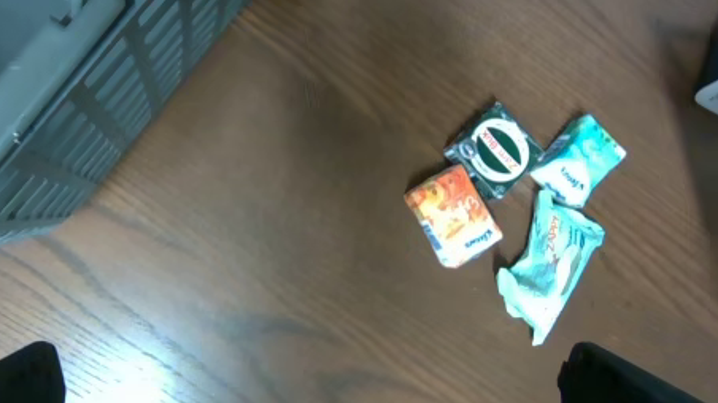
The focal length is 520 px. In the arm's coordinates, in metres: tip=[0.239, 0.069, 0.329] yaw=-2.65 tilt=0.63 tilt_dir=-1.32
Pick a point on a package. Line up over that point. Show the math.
Package: at (447, 203)
Spot straight below the gripper: (234, 291)
Gap right in the image ≈ 0.172 m
Gap up in the image ≈ 0.075 m
Image right, in the arm's axes = (cos(yaw), sin(yaw)) = (cos(-2.65), sin(-2.65)) = (-0.882, -0.472)
Image up, in the arm's axes = (-sin(yaw), cos(yaw)) = (0.472, -0.882)
Move = gap right × image right + gap up × image up = 0.172 × (-0.882, -0.472) + 0.075 × (0.472, -0.882) = (-0.116, -0.147) m
Goal = tip + move = (0.239, 0.069) + (-0.116, -0.147) = (0.123, -0.078) m
Length of the move = √((-0.116)² + (-0.147)²) = 0.187 m
Lined up already (within 0.02 m)? 0.187 ≥ 0.02, so no
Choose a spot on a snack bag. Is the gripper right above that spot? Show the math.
Snack bag: at (583, 156)
Spot straight below the gripper: (234, 291)
Gap right in the image ≈ 0.298 m
Gap up in the image ≈ 0.121 m
Image right, in the arm's axes = (cos(yaw), sin(yaw)) = (cos(-2.65), sin(-2.65)) = (-0.882, -0.472)
Image up, in the arm's axes = (-sin(yaw), cos(yaw)) = (0.472, -0.882)
Move = gap right × image right + gap up × image up = 0.298 × (-0.882, -0.472) + 0.121 × (0.472, -0.882) = (-0.206, -0.247) m
Goal = tip + move = (0.239, 0.069) + (-0.206, -0.247) = (0.033, -0.178) m
Length of the move = √((-0.206)² + (-0.247)²) = 0.322 m
Lined up (within 0.02 m)? 0.322 ≥ 0.02, so no
